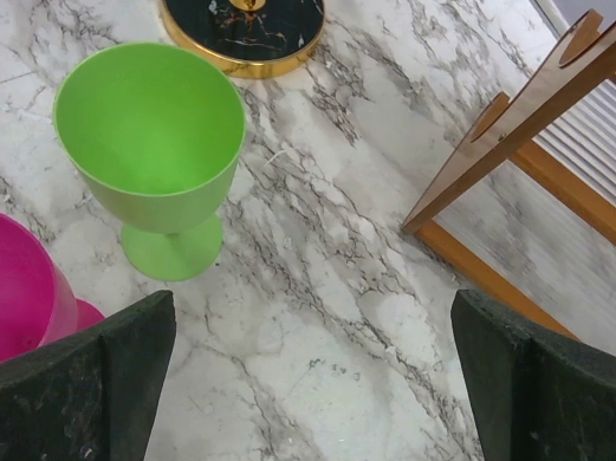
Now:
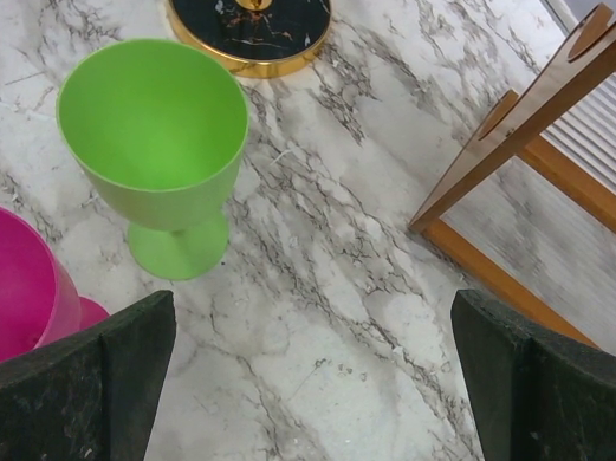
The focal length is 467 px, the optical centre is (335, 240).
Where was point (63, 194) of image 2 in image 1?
[56, 195]
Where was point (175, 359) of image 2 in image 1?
[170, 360]
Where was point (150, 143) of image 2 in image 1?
[145, 145]
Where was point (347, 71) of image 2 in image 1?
[340, 72]
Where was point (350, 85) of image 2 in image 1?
[344, 86]
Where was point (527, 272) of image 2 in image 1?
[518, 272]
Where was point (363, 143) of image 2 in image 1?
[356, 144]
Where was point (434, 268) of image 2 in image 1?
[426, 269]
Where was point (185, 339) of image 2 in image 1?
[180, 340]
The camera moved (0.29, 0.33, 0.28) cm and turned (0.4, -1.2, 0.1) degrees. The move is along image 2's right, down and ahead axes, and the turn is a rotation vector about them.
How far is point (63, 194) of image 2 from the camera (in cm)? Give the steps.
Match in image 1: (56, 195)
Lens distortion: small
Without the rotation = (56, 195) rotated by (-0.4, 1.2, -0.1) degrees = (69, 199)
Disparity in x = 69 - 63 = 6 px, too small to triangulate
Estimated depth: about 35.3 cm
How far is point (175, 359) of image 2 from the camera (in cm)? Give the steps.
Match in image 1: (170, 360)
Lens distortion: small
Without the rotation = (170, 360) rotated by (-0.4, 1.2, -0.1) degrees = (181, 363)
Disparity in x = 181 - 175 = 6 px, too small to triangulate
Estimated depth: about 33.5 cm
